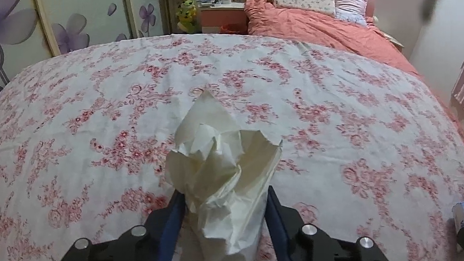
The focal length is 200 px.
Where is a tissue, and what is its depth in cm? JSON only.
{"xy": [226, 190], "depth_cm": 9.4}
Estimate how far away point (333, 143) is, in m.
0.163
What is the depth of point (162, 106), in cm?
19.2
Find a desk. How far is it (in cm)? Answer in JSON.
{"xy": [63, 143], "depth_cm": 16.2}
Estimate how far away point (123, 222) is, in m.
0.118
